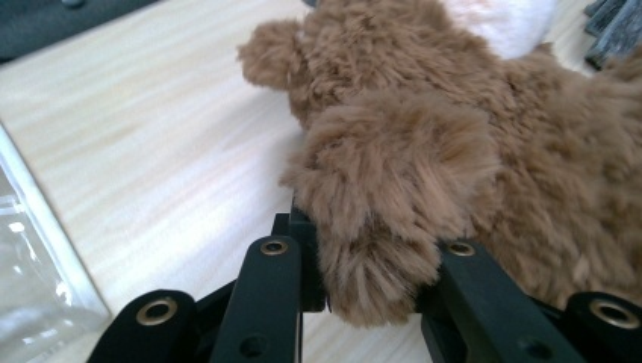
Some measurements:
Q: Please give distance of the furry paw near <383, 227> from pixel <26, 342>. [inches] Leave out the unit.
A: 7.7
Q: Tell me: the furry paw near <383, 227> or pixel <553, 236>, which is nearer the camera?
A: furry paw near <383, 227>
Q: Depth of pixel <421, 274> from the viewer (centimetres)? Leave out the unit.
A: 7.5
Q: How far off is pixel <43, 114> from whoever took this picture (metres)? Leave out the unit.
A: 0.231
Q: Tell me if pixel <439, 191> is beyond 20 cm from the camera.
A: nope
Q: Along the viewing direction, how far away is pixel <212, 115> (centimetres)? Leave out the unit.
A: 23.5
